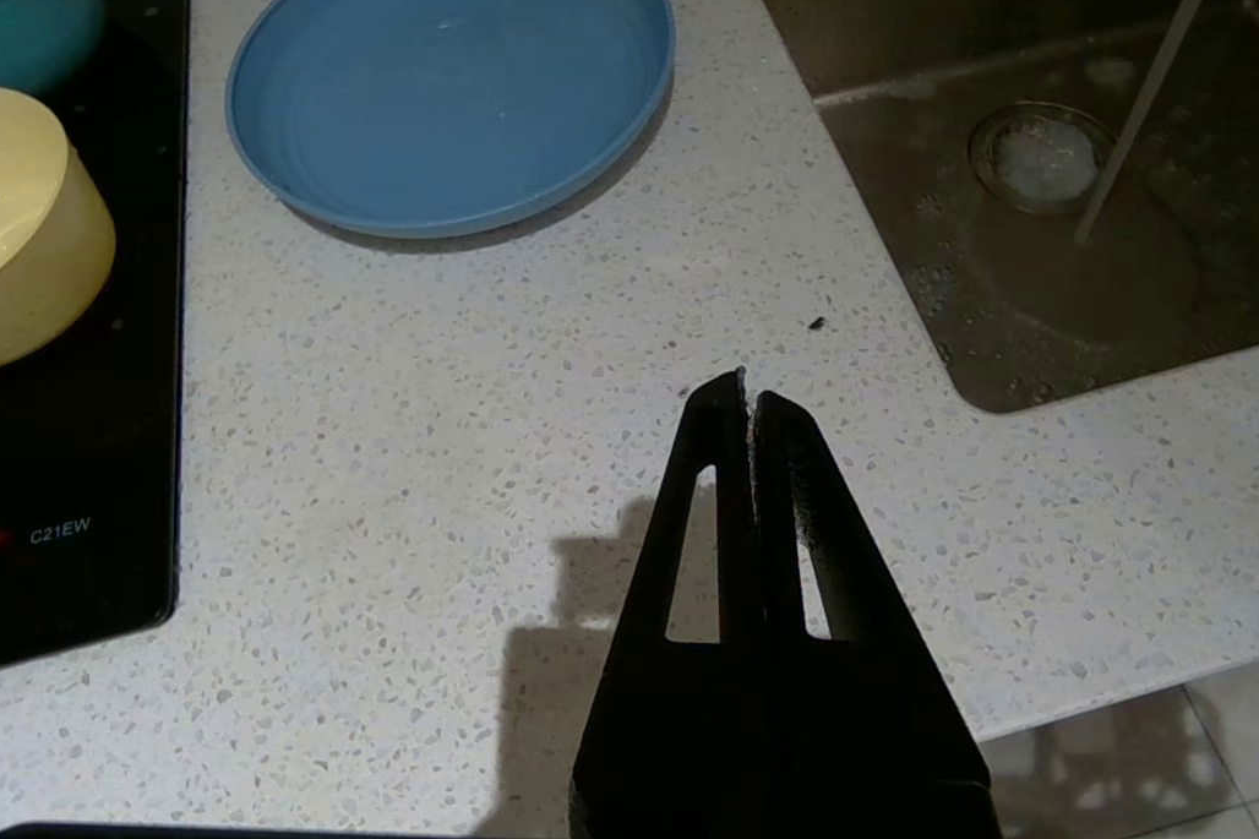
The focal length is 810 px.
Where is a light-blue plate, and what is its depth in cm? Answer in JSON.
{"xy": [447, 97], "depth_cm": 37.6}
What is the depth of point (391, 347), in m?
0.319
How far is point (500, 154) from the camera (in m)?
0.359
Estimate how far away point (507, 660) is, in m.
0.265
